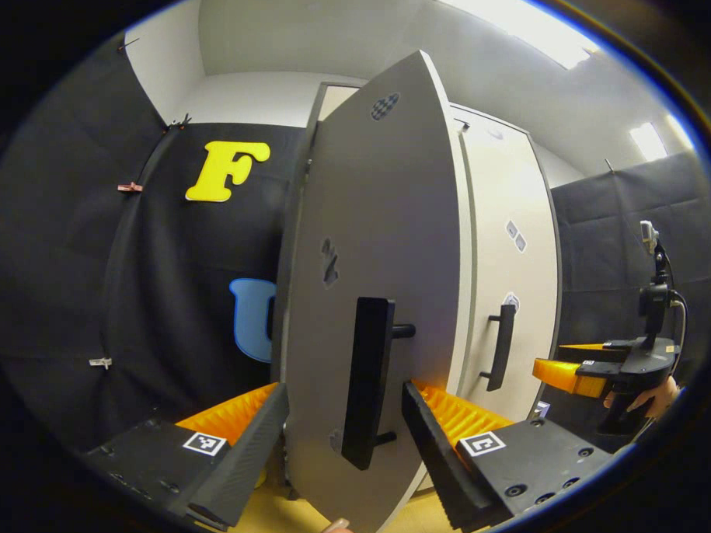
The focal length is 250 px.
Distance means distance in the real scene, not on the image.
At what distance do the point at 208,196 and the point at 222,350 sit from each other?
690 millimetres

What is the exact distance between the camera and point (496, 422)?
0.079 metres

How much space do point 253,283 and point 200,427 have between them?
85.5cm

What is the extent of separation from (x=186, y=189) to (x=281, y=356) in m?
0.894

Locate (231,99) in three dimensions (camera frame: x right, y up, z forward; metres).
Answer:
(-0.656, 1.033, 0.932)

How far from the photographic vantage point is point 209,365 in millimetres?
756

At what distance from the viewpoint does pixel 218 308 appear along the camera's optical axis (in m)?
0.808

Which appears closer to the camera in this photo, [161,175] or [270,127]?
[161,175]

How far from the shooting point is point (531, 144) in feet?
1.534

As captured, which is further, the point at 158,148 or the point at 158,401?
the point at 158,148

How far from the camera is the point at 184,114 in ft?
2.724

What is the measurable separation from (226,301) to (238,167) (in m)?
0.628

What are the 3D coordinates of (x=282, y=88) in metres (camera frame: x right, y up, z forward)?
(-0.410, 1.182, 1.045)

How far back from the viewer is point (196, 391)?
2.324ft

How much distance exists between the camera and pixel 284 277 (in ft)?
1.253

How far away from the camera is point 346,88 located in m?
0.454

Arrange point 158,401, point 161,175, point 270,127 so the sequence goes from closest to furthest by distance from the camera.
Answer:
point 158,401, point 161,175, point 270,127

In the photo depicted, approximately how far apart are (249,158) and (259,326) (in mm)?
795

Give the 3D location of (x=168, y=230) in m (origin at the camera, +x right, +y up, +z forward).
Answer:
(-0.726, 0.163, 0.760)

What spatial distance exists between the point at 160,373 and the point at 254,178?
988 millimetres

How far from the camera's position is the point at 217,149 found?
0.867 meters

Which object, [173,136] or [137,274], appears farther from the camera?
[173,136]

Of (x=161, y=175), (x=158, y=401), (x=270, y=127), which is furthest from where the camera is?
(x=270, y=127)
